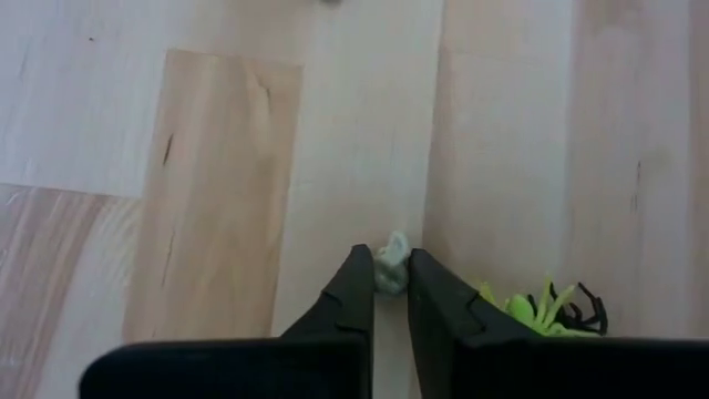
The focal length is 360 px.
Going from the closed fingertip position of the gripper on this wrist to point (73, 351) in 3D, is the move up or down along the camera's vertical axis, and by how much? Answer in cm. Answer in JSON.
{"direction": "down", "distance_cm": 2.4}

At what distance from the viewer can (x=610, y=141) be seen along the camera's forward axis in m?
0.12

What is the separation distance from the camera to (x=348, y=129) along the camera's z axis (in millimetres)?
114

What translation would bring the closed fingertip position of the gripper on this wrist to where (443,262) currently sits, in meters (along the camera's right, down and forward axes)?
(0.017, 0.000, 0.003)

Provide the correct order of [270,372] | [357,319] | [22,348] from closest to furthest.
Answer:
1. [270,372]
2. [357,319]
3. [22,348]

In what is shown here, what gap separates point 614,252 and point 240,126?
0.13m

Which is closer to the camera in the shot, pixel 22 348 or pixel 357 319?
pixel 357 319

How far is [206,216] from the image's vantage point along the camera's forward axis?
0.356 feet

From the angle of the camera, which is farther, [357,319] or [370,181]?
[370,181]

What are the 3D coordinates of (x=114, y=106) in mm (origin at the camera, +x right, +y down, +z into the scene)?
(-74, -29, 109)

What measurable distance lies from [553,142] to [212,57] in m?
0.11

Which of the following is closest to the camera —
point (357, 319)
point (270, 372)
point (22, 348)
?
point (270, 372)

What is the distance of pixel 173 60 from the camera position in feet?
0.36

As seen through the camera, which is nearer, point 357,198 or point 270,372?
point 270,372

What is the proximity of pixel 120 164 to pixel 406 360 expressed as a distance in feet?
0.35

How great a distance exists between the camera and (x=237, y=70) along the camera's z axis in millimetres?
113

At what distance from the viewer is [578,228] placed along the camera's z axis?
0.12 m

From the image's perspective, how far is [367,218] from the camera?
0.11 meters

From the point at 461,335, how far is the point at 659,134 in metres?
0.11

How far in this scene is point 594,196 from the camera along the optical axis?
0.388ft

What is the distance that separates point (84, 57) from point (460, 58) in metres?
0.12

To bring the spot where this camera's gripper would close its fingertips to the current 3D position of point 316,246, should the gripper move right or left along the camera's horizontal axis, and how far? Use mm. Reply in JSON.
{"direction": "left", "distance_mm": 23}

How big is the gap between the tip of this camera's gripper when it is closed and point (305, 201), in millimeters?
33

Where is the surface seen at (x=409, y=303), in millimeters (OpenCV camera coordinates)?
(14, 27, 97)

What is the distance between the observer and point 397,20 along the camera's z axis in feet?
0.39

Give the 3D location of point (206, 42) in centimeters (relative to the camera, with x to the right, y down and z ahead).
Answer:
(-4.8, -5.1, 11.3)
